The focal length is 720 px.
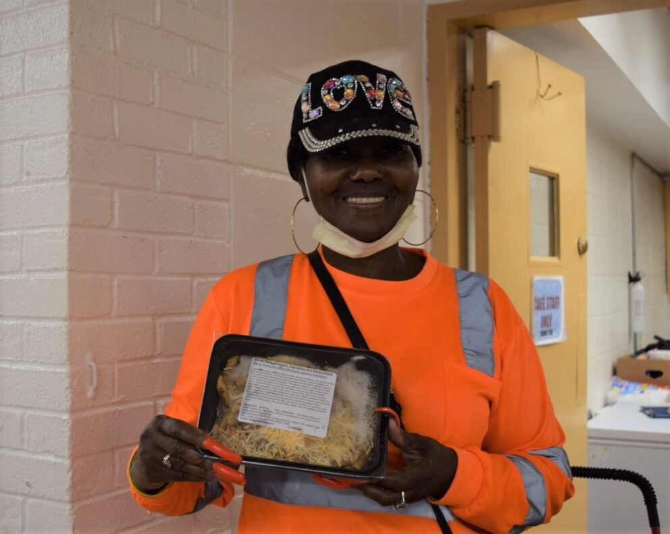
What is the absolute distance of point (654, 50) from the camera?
392cm

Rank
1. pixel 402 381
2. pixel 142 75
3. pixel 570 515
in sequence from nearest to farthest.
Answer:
pixel 402 381 < pixel 142 75 < pixel 570 515

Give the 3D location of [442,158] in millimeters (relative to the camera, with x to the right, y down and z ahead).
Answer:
(359, -360, 2381)

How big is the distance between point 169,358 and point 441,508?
2.14ft

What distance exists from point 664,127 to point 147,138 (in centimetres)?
372

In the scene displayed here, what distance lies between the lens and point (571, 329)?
2.85 m

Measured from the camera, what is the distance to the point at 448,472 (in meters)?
1.08

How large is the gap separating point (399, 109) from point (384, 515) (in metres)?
0.70

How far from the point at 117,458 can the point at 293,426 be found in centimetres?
49

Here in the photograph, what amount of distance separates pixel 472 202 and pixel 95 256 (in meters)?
1.52

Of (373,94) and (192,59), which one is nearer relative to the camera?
(373,94)

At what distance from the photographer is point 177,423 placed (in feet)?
3.36

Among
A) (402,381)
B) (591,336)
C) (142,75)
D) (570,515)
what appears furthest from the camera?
(591,336)

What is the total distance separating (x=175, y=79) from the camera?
5.01 feet

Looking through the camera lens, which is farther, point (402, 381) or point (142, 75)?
point (142, 75)

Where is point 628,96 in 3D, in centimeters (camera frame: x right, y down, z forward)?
(147, -85, 358)

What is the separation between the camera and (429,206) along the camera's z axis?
2.44 meters

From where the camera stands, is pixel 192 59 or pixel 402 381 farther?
pixel 192 59

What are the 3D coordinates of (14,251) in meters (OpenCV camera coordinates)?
(-0.61, -0.03, 1.37)

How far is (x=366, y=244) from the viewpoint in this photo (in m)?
1.31

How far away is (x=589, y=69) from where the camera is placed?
3170 millimetres

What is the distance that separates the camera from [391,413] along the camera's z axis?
3.48 ft

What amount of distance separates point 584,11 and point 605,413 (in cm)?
207
